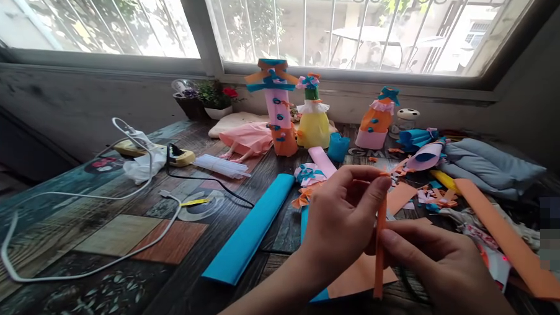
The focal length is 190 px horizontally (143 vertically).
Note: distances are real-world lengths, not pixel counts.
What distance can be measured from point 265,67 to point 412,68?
13.065 feet

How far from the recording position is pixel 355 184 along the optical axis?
184 millimetres

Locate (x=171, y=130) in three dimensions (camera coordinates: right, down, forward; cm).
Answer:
(-35.3, -12.2, 74.2)

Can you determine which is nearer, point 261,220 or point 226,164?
point 261,220

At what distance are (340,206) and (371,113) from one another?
44.3 centimetres

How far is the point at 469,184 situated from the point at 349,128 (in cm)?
44.7

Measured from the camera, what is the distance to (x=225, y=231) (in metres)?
0.363

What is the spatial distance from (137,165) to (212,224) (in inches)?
10.90

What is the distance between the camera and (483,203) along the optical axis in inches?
11.66

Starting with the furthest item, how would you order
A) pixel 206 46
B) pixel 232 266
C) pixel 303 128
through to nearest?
pixel 206 46, pixel 303 128, pixel 232 266

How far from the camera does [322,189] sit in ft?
0.504

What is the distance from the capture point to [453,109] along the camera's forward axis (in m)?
0.578

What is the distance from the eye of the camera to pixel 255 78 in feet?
1.294

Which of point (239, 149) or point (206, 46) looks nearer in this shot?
point (239, 149)

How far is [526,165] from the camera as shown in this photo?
33.4cm

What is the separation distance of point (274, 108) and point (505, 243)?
0.518 meters

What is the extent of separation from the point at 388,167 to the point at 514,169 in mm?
272

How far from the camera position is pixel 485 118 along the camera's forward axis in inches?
21.59

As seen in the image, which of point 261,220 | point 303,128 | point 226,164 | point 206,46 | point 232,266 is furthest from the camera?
point 206,46

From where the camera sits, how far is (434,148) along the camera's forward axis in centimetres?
40.3

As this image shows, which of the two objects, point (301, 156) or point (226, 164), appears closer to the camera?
point (226, 164)

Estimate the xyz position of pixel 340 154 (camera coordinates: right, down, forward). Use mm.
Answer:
(161, -10, 489)

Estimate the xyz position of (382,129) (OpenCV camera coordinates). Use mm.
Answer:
(288, -105, 498)
